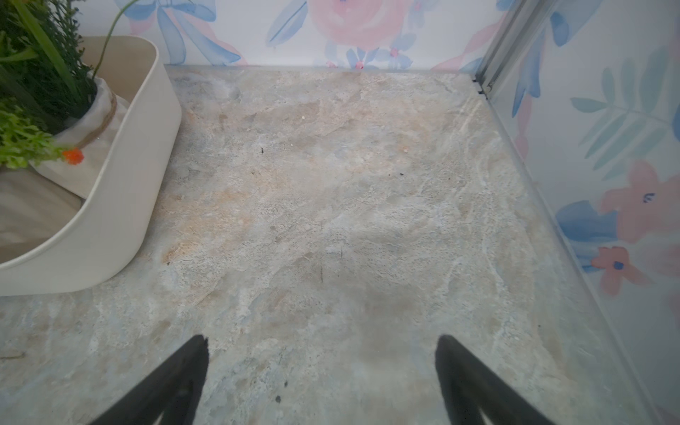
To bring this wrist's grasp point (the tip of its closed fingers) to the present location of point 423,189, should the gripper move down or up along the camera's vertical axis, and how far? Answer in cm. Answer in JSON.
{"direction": "up", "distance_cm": 7.7}

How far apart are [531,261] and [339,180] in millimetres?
219

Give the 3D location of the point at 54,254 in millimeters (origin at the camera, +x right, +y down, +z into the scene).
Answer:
(-183, 26, 160)

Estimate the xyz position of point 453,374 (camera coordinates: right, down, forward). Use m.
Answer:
(0.046, 0.054, 0.086)

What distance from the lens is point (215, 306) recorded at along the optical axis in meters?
0.217

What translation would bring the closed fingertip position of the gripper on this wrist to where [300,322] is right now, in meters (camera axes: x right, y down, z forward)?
(-0.023, 0.041, 0.118)

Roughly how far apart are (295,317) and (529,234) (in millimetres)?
265

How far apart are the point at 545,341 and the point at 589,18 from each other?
0.353 metres

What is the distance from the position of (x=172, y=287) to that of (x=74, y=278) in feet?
0.219

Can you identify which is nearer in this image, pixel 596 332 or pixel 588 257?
pixel 596 332

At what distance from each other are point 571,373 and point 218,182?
1.241 ft

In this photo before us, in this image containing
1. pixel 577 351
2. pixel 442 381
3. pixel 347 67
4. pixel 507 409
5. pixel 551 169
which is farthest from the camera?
pixel 347 67

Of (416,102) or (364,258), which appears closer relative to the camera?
(364,258)

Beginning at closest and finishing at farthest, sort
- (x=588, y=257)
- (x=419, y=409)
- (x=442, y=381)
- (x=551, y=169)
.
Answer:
(x=442, y=381)
(x=419, y=409)
(x=588, y=257)
(x=551, y=169)

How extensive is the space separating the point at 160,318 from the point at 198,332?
0.122 ft

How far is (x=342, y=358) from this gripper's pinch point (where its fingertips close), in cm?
12.4

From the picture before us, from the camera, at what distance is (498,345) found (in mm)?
209

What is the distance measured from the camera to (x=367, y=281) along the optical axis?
232mm

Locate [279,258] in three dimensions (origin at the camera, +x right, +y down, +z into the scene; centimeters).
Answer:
(-4.7, 4.3, 24.0)

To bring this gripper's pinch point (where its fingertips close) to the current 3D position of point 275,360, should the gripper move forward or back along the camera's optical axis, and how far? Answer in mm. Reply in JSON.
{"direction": "forward", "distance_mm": 103}

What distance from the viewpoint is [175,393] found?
72 millimetres

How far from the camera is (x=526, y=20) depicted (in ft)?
1.140

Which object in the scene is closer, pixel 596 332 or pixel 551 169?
pixel 596 332

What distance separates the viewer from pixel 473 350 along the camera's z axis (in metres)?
0.206

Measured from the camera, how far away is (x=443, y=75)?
404 mm

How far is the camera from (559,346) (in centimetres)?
21.0

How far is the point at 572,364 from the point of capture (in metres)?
0.204
